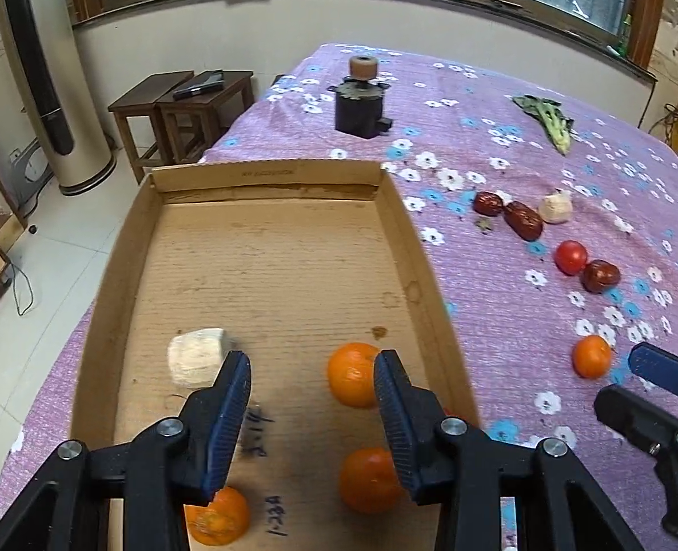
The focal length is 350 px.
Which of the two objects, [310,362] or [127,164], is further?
[127,164]

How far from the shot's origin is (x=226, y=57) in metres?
1.263

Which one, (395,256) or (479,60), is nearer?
(395,256)

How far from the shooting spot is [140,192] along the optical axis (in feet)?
0.790

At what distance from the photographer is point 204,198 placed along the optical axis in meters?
0.285

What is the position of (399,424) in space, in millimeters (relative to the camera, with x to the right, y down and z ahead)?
(16, 39, 87)

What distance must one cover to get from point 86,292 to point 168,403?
4.202 feet

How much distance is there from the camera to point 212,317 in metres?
0.219

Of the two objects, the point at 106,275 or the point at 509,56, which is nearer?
the point at 106,275

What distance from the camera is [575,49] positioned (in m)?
0.921

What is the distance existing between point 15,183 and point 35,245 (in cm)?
45.3

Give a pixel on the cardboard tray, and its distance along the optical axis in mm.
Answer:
(272, 260), 255 mm

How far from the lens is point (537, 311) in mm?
248

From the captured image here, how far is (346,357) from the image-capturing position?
182 millimetres

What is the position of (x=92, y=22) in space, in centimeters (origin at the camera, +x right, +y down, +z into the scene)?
(-121.3, -128.7, 109.6)

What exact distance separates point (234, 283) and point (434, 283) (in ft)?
0.441

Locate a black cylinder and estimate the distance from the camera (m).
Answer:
(358,108), 0.361 m

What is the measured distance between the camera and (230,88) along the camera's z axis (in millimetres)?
1177

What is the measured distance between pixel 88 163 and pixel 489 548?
2.021 m
